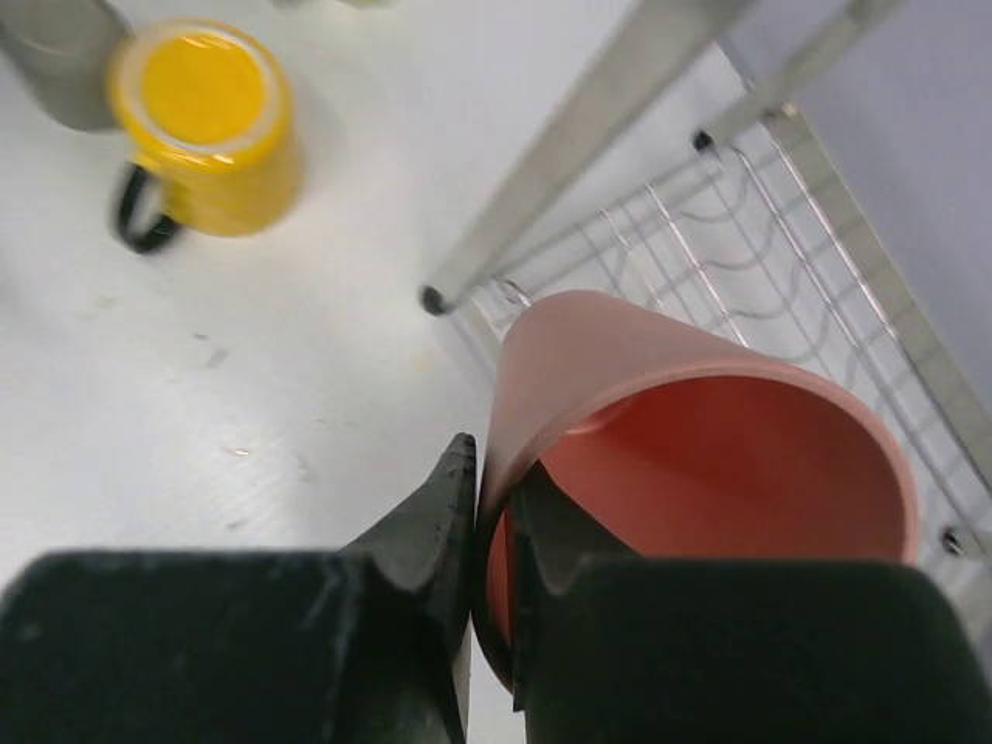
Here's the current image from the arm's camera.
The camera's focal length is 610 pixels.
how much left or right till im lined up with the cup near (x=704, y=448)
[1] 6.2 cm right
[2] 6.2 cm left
1
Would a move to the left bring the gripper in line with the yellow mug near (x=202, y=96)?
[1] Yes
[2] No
1
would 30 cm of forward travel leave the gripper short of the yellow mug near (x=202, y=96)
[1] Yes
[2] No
2
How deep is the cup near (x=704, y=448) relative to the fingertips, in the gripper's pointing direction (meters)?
0.015 m
